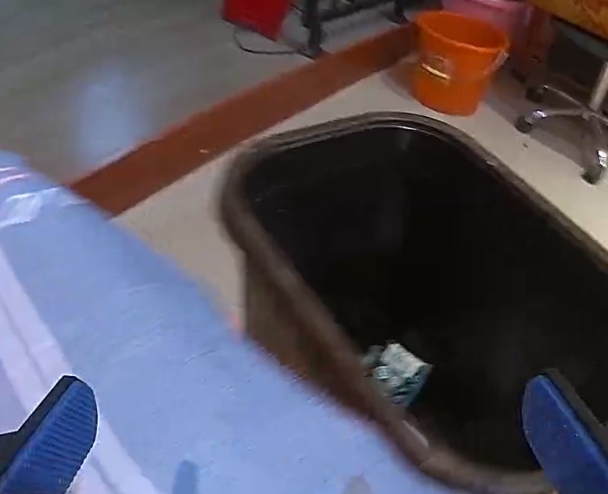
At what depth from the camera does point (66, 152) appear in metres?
1.073

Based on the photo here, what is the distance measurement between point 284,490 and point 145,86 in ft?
4.238

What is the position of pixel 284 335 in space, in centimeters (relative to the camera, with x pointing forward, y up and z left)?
(29.4, -4.9, 1.1)

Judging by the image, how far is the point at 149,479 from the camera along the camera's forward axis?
0.515 feet

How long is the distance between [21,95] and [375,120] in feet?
3.865

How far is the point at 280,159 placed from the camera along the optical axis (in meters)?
0.377

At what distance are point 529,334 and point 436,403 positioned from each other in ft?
0.508

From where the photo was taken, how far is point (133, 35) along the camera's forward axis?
1.502 metres

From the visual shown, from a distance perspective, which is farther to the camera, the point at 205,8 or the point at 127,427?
the point at 205,8

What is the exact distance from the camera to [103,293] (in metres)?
0.215

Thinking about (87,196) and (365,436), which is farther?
(87,196)

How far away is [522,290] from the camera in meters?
0.379

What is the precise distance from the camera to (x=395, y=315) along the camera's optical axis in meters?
0.512

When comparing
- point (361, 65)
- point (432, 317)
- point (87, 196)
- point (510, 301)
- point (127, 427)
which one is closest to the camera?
point (127, 427)

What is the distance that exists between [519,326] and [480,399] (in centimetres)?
10.0

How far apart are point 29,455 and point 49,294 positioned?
151 millimetres

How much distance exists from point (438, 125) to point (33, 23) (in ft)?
5.506

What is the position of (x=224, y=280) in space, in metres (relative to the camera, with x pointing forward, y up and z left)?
(1.051, -0.067, 0.158)

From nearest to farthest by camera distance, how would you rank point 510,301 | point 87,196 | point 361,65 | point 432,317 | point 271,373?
point 271,373
point 510,301
point 432,317
point 87,196
point 361,65

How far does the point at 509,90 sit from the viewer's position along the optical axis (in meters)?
1.773

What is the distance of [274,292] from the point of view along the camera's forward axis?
0.286 m

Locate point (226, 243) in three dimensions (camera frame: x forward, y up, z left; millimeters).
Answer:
(1121, 8, 163)
